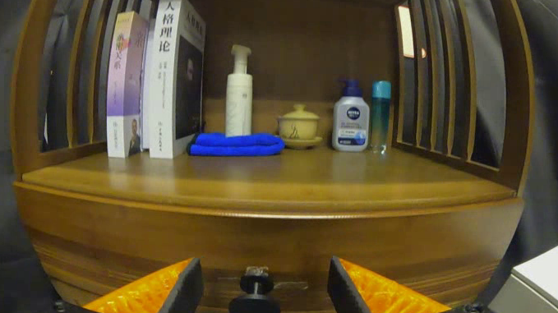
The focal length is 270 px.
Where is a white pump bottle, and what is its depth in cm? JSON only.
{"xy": [238, 93], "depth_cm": 41.0}
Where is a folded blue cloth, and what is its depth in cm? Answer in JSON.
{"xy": [237, 144], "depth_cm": 36.7}
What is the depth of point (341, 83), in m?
0.502
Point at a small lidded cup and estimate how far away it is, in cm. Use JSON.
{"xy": [299, 123], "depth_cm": 42.2}
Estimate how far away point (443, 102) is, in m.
0.342
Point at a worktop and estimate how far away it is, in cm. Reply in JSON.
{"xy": [267, 179], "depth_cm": 25.3}
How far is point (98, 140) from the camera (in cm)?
34.5
